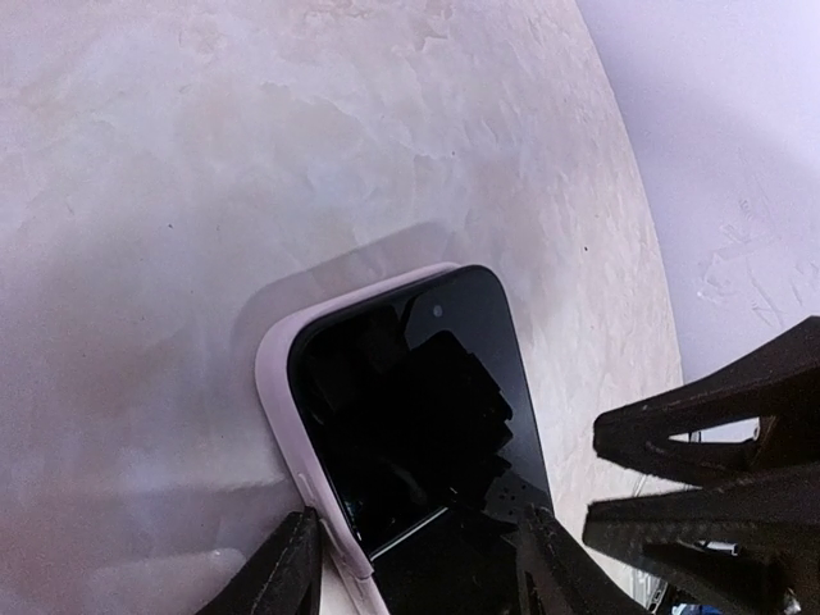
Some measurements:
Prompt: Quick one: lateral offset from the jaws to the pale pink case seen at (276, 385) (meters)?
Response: left 0.029

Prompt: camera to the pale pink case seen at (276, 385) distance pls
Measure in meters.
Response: 0.090

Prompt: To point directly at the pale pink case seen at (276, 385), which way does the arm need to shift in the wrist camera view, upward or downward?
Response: up

